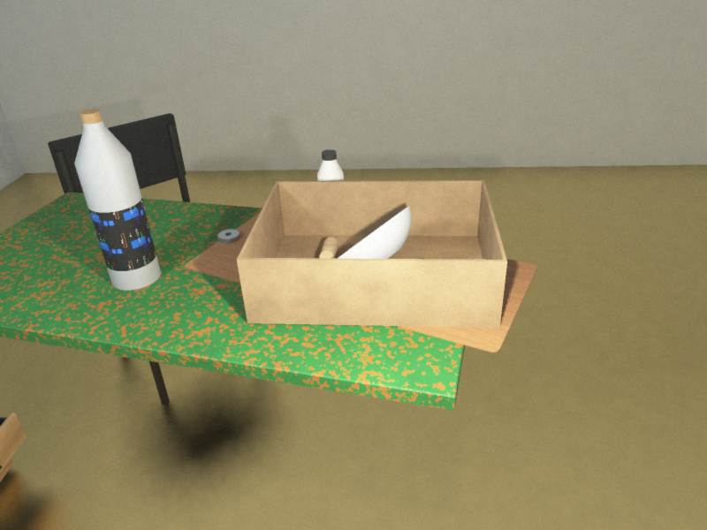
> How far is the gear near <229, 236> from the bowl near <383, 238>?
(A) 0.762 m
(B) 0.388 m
B
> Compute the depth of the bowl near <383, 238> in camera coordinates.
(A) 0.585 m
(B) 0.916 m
B
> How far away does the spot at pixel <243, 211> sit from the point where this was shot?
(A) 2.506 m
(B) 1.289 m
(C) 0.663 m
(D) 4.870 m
B
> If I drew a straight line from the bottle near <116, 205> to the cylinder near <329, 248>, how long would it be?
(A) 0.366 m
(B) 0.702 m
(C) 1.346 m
A
